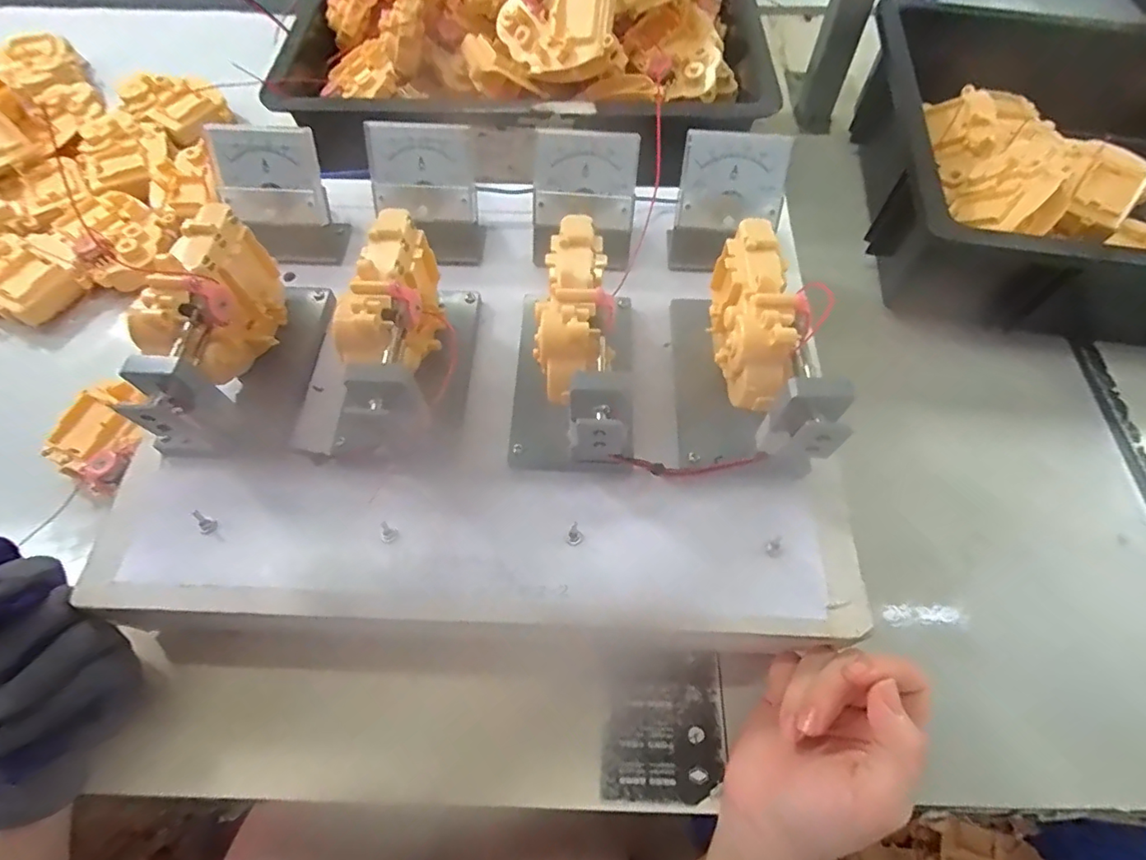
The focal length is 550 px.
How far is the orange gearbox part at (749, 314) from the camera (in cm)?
28.1
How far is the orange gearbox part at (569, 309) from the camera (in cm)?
28.1
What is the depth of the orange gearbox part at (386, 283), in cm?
30.5
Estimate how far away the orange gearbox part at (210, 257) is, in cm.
30.4
